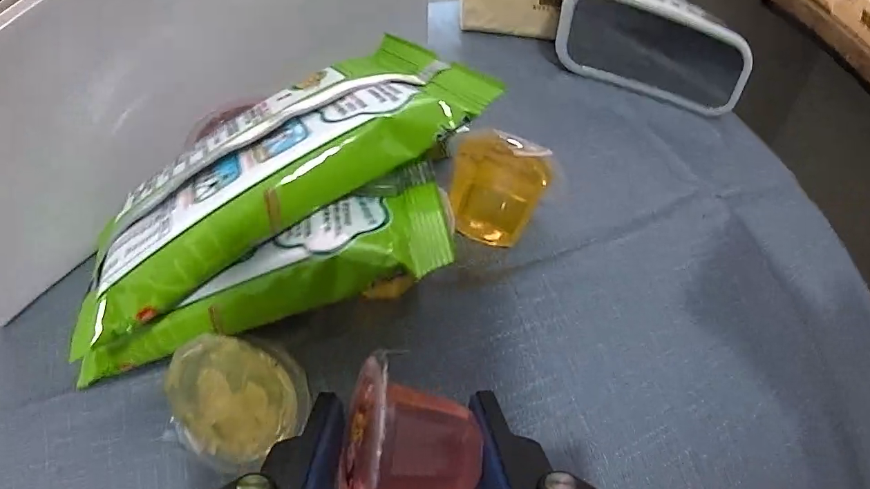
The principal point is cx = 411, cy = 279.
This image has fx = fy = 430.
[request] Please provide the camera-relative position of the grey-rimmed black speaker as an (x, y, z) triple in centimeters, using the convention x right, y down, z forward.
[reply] (16.3, -15.5, 21.0)
